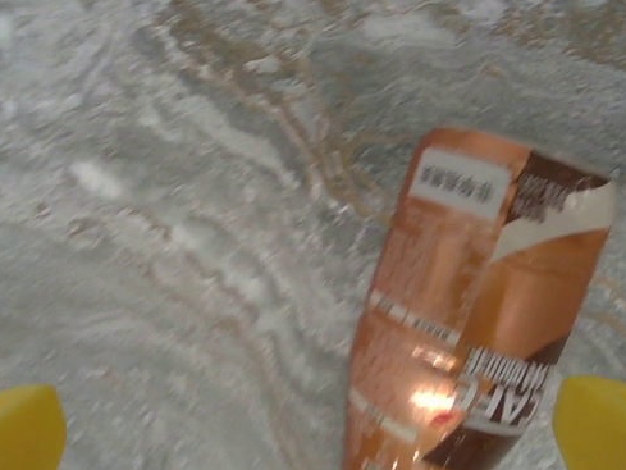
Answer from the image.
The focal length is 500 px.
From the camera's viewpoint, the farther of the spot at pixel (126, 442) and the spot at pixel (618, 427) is the spot at pixel (126, 442).
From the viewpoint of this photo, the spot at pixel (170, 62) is 23.2 centimeters away.
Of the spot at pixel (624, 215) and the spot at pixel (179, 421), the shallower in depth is the spot at pixel (624, 215).
